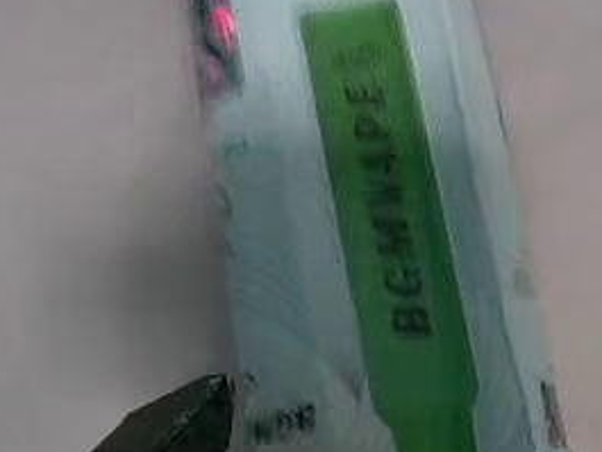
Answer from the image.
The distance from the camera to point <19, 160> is 16.1cm.
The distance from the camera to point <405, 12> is 14.4cm.
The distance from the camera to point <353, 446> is 12.1cm.
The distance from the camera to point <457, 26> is 14.5cm.
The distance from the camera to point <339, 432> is 12.2cm.
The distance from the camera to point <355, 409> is 12.2cm.
